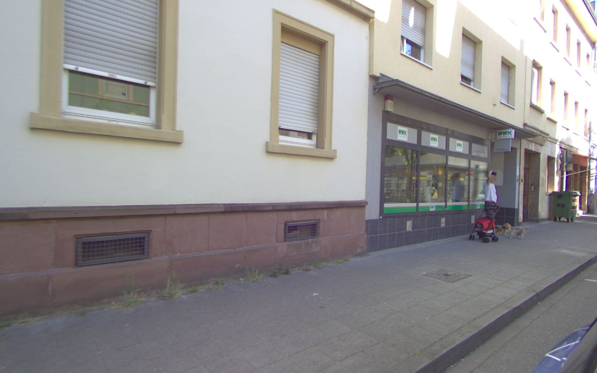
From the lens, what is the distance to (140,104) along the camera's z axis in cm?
451

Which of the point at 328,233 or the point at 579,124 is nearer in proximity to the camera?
the point at 328,233

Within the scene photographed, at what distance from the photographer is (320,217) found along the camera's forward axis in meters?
5.87

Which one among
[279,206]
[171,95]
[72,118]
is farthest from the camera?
[279,206]

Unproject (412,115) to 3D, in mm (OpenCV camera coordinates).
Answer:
(2619, -1568, 7903)

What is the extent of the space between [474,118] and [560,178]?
1014 centimetres

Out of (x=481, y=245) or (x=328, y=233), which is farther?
(x=481, y=245)

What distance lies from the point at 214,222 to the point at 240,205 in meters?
0.45

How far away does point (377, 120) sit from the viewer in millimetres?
7047

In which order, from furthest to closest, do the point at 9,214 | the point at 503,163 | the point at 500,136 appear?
the point at 503,163, the point at 500,136, the point at 9,214

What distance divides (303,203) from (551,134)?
14636 millimetres

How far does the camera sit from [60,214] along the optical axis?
333 centimetres

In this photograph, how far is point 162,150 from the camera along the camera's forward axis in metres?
4.11

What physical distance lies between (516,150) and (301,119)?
35.1 feet

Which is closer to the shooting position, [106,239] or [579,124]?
[106,239]

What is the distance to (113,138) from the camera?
3.76 meters

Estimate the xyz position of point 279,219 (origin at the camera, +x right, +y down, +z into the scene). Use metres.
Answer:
(-0.30, 0.49, 5.25)

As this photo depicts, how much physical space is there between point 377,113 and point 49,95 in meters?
5.60

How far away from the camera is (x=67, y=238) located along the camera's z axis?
3394 millimetres

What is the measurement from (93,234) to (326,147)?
12.5 feet

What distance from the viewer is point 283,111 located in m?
5.56

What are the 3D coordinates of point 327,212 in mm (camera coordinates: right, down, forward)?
(506, 451, 5977)

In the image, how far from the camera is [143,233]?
3891 millimetres
